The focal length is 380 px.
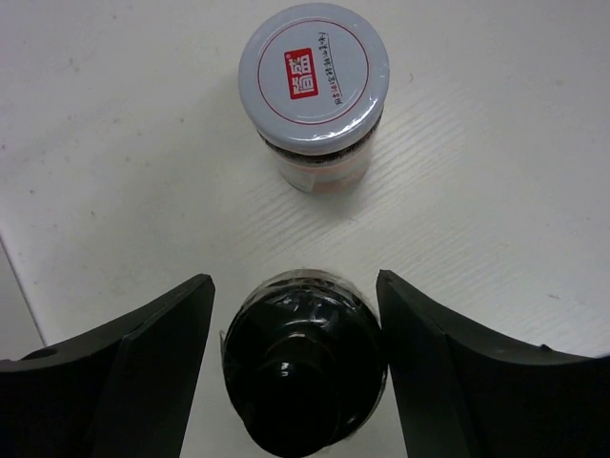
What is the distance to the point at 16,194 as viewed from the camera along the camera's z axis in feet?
0.849

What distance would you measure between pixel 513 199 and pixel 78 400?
239 millimetres

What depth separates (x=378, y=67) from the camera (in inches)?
5.75

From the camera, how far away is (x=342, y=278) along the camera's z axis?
0.230 meters

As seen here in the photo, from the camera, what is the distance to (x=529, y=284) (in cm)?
22.1

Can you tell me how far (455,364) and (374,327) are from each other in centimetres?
4.8

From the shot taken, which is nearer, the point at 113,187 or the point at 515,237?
the point at 515,237

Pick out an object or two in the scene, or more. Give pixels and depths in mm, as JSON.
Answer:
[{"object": "silver-lidded jar", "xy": [313, 72], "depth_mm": 148}, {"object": "black-capped jar", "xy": [305, 372], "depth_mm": 88}]

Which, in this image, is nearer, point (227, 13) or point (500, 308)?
point (500, 308)

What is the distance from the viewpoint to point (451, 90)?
0.239 metres

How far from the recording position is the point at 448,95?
0.239 m

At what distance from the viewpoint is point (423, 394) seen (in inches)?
3.50

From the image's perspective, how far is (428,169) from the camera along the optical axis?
0.770 ft

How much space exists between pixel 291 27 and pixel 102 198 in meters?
0.177

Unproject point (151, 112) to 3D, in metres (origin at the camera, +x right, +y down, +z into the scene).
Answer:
(-0.107, -0.083, 0.256)

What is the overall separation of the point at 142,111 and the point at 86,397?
0.236 m

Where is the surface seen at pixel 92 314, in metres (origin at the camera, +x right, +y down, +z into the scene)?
(-0.141, 0.054, 0.245)

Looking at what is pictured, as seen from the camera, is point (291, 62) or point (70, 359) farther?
point (291, 62)
